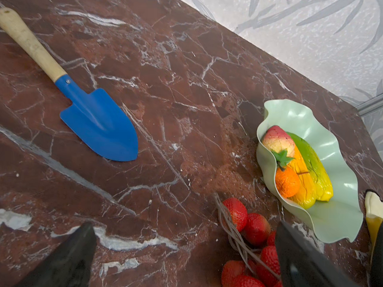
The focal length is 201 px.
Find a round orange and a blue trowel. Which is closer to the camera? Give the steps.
Round orange: at (287, 182), depth ≈ 30.2 cm
Blue trowel: at (98, 127), depth ≈ 24.0 cm
Compare the depths: 24.0 < 30.2
Closer to the camera: blue trowel
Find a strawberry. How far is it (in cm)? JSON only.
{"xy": [279, 140], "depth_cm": 30.4}
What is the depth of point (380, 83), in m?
0.694
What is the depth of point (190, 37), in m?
0.428
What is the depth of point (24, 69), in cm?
23.3
